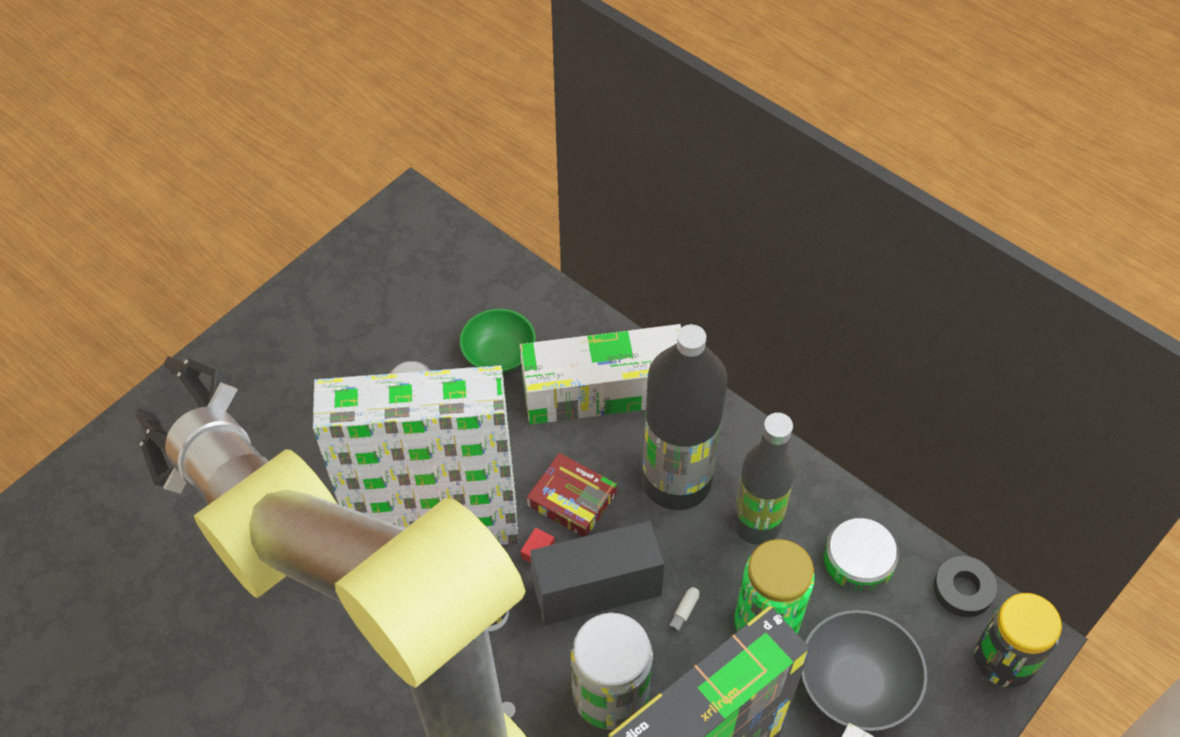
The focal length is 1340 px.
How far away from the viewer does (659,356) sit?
4.852 feet

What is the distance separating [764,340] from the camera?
2244 mm

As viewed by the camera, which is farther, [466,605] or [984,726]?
[984,726]

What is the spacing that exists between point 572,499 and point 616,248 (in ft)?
2.748

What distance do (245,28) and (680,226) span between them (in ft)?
5.427

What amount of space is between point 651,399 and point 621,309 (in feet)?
3.405

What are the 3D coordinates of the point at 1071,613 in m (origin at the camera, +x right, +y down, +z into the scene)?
(0.771, 0.392, 2.150)

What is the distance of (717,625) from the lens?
156.9 centimetres

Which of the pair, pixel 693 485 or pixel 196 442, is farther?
pixel 693 485

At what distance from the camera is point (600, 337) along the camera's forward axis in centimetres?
170.0

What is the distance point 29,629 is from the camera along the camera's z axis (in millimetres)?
1569

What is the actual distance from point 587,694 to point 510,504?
0.240 meters

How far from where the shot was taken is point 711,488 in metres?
1.669

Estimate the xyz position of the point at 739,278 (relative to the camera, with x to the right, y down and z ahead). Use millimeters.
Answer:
(242, -145, 2172)

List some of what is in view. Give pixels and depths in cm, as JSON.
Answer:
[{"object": "jar", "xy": [775, 583], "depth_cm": 143.1}, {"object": "plug", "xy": [684, 609], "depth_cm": 156.4}]

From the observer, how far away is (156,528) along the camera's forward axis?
164.1 cm

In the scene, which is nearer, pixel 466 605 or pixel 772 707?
pixel 466 605

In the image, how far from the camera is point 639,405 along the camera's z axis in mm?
1722
